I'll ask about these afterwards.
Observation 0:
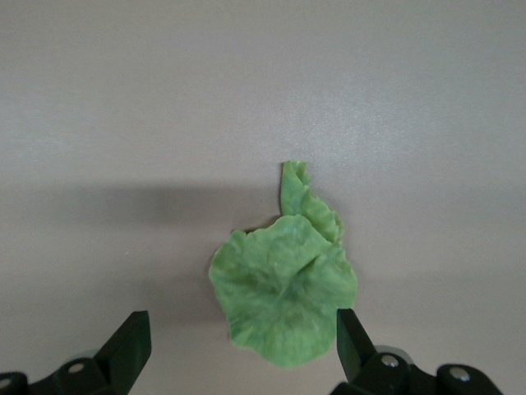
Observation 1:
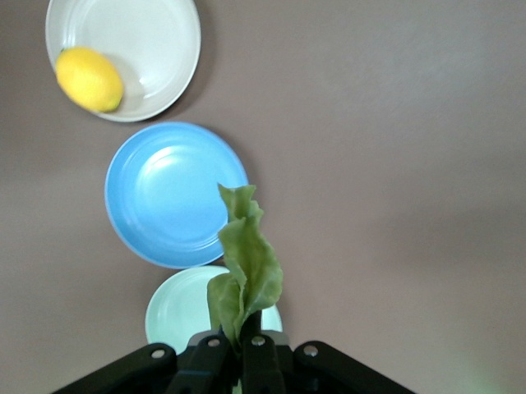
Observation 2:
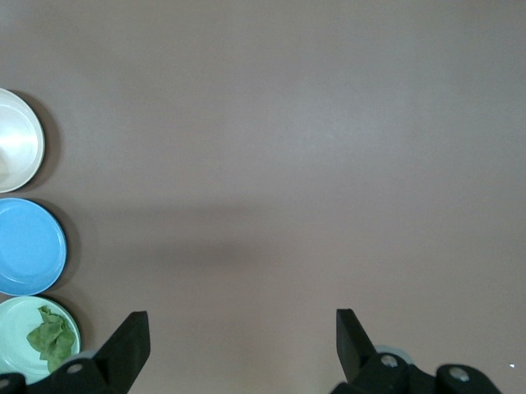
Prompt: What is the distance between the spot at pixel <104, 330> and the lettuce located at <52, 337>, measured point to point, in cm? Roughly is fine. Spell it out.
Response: ten centimetres

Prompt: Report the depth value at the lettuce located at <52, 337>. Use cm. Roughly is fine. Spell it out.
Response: sixty-four centimetres

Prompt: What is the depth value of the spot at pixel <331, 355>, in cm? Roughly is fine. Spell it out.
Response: sixty-five centimetres

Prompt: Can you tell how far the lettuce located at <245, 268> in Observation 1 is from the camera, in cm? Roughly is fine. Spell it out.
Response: fourteen centimetres

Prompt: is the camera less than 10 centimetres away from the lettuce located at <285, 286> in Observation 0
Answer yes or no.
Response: no

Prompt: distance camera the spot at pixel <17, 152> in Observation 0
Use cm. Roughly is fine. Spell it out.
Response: twenty-three centimetres

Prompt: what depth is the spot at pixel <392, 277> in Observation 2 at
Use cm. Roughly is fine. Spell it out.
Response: sixty-two centimetres

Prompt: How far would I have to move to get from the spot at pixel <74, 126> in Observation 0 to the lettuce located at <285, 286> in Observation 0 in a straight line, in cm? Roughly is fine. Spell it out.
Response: nineteen centimetres

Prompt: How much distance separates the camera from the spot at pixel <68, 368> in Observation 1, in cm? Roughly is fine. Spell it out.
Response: fifty-two centimetres

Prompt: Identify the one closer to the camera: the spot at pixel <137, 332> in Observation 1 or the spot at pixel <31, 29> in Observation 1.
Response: the spot at pixel <31, 29> in Observation 1

